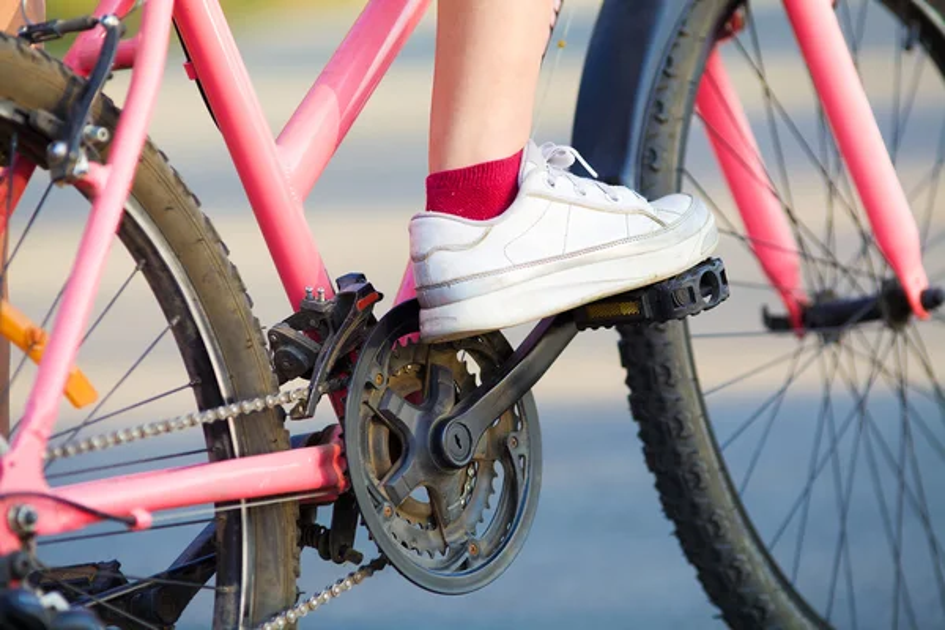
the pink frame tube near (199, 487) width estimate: 0.03 m
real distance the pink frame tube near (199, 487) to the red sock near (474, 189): 0.32 m
